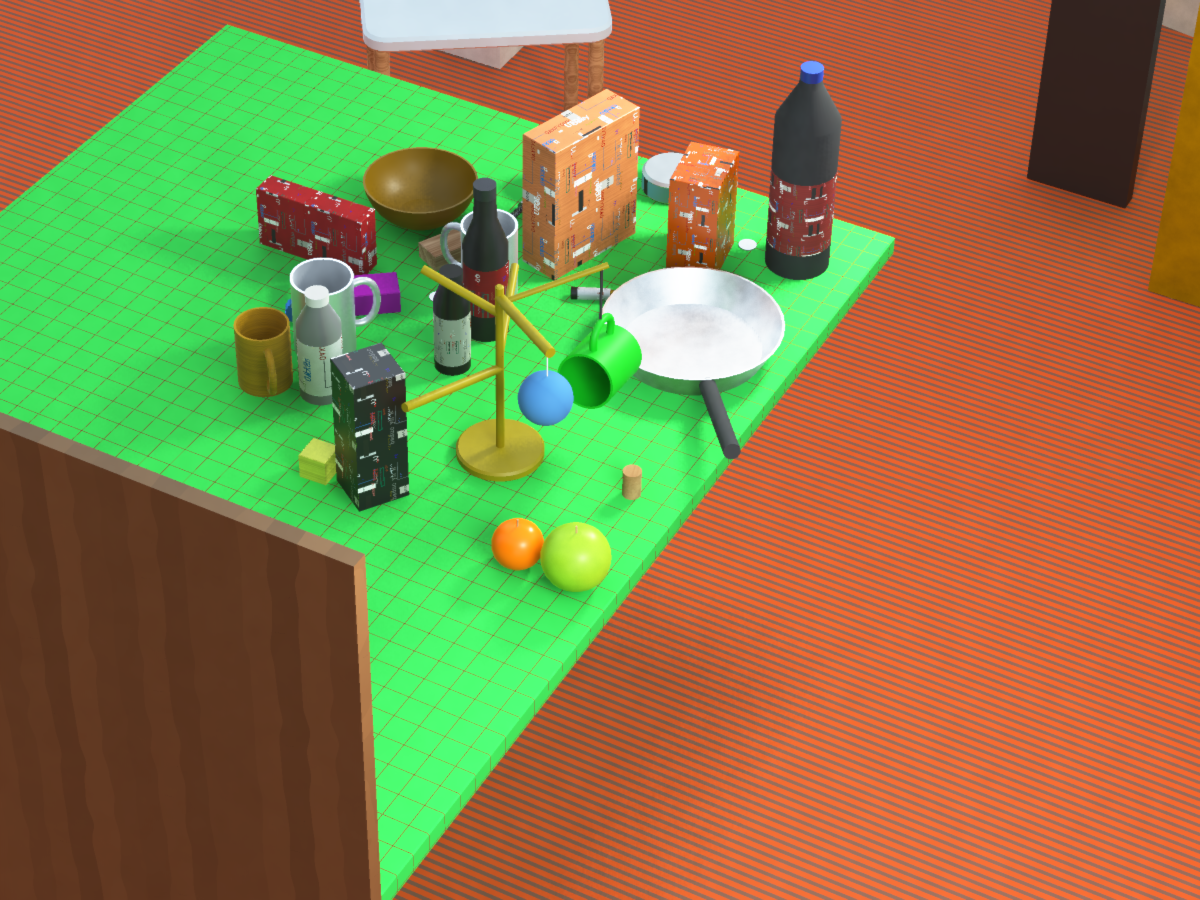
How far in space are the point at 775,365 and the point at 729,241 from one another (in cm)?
24.9

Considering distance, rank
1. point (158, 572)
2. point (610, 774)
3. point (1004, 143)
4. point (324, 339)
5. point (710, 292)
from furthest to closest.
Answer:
point (1004, 143) > point (610, 774) > point (710, 292) > point (324, 339) > point (158, 572)

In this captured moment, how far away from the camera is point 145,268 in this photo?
383.7cm

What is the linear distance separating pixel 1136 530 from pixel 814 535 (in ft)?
1.755

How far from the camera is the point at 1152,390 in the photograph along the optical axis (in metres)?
4.983

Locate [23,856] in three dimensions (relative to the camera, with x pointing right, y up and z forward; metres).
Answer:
(-0.659, -0.465, 3.251)

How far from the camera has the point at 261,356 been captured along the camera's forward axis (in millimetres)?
3592

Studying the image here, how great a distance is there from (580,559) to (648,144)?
2331 millimetres

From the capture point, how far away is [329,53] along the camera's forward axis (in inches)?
226.67

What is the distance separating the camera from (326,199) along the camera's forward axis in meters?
3.807

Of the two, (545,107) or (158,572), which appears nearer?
(158,572)

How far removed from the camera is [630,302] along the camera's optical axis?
3761 millimetres

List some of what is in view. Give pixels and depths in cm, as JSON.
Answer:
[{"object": "bottle", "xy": [803, 179], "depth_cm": 373.8}, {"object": "box", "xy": [370, 426], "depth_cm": 339.4}]

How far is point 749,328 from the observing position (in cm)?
375.6

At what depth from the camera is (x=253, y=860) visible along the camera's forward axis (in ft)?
9.923

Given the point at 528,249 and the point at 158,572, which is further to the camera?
the point at 528,249

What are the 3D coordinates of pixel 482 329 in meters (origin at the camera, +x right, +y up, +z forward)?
(-0.154, 0.158, 3.716)

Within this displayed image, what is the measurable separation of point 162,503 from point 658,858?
158.4 cm
